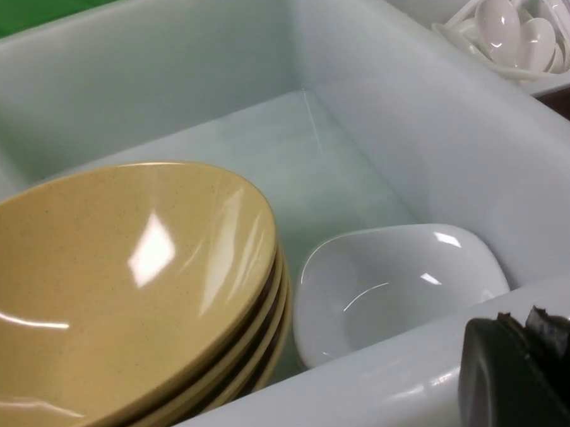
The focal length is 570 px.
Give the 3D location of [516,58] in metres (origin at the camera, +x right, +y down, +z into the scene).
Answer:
(0.234, -0.156, 0.574)

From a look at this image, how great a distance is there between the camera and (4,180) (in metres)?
0.602

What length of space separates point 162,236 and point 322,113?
0.957 ft

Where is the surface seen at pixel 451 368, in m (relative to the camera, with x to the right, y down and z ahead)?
(0.057, 0.053, 0.194)

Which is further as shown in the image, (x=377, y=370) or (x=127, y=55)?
(x=127, y=55)

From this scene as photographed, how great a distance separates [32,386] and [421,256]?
0.820ft

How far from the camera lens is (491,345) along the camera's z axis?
0.087m

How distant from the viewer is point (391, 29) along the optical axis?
0.414 meters

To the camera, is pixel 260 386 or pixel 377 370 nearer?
pixel 377 370

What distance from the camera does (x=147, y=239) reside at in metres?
0.394

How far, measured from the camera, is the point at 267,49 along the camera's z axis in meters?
0.633

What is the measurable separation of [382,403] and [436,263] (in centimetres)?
19.1

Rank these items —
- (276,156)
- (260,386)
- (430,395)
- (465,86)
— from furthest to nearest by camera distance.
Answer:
(276,156), (465,86), (260,386), (430,395)

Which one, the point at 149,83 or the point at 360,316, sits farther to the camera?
the point at 149,83

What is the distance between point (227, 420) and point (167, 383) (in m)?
0.040

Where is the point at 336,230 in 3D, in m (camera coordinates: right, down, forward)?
(0.044, 0.015, 0.483)

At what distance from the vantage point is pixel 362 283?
0.379 meters

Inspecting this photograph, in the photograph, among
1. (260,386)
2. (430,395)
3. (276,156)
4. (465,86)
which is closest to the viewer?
(430,395)

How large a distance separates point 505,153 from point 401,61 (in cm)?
12.7

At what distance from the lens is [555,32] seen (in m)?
0.574

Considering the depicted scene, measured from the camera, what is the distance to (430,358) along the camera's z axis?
0.199m

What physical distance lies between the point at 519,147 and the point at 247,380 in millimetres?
184

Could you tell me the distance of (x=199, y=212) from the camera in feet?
1.237
